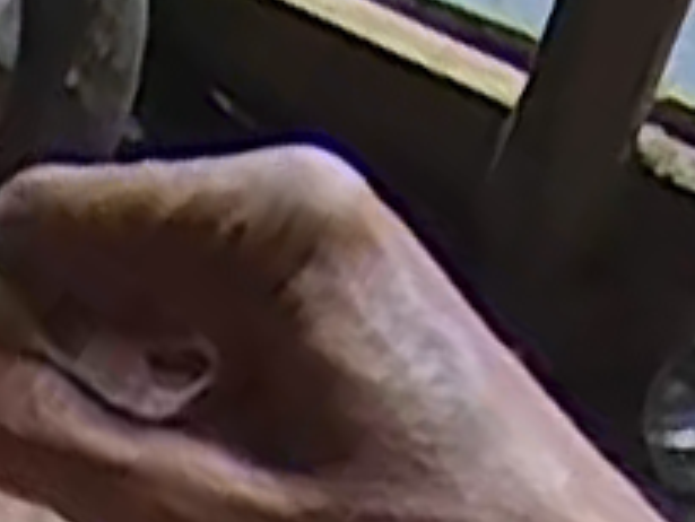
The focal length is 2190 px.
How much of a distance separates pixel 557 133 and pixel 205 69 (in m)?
0.212

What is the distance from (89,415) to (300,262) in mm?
43

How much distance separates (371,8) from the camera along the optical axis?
4.334 ft

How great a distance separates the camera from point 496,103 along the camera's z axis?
1319mm

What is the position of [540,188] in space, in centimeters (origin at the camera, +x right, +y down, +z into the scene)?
(11.4, -4.4, 133.4)

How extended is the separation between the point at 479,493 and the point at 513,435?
0.014 meters

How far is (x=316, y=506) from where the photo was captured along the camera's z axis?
328mm

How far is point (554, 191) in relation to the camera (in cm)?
132.9

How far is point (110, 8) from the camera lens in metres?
1.274

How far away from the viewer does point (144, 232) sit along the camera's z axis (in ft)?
1.156

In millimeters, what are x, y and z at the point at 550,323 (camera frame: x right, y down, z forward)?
(123, 38, 1373)

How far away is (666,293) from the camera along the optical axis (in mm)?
1301

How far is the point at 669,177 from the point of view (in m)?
1.314

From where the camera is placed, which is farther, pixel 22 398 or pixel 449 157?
pixel 449 157

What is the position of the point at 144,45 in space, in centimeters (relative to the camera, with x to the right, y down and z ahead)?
(-11.9, -12.7, 128.8)

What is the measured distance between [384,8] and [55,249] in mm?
989

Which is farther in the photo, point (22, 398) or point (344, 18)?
point (344, 18)

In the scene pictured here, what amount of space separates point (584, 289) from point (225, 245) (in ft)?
3.302

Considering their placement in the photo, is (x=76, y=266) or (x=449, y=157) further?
(x=449, y=157)

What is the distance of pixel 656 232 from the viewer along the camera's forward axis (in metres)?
1.312

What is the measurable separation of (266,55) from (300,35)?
0.024m
